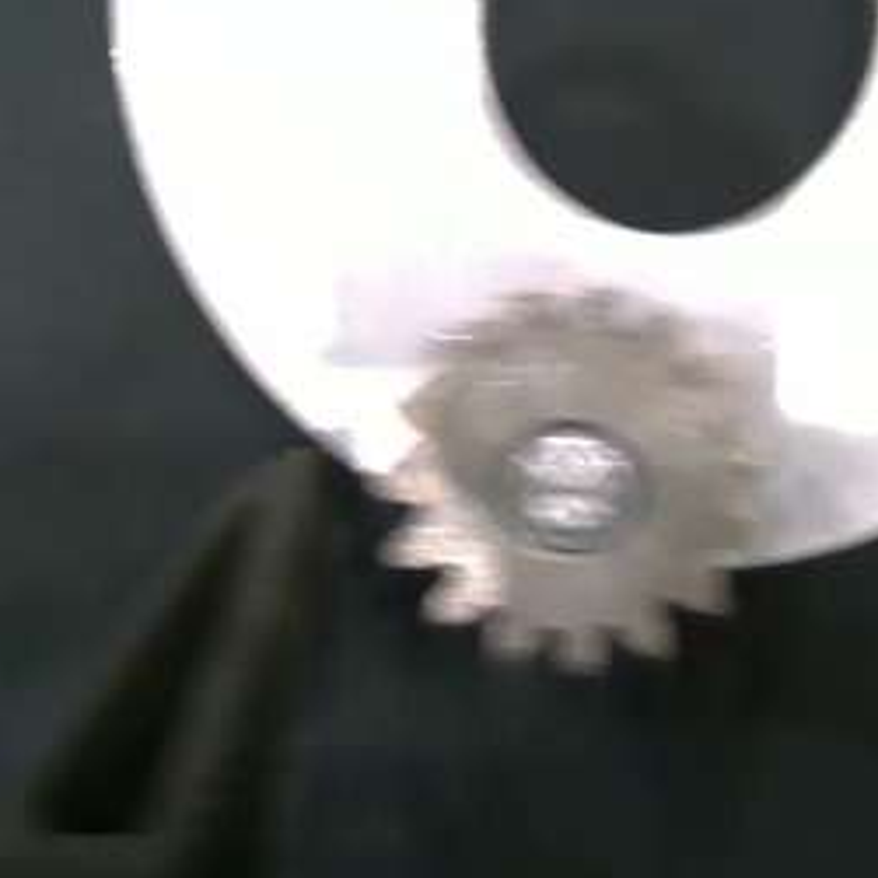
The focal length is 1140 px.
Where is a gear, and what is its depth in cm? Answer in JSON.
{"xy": [575, 480], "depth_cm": 11.5}
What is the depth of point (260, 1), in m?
0.138
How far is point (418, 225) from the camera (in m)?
0.143
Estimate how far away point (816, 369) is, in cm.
14.3
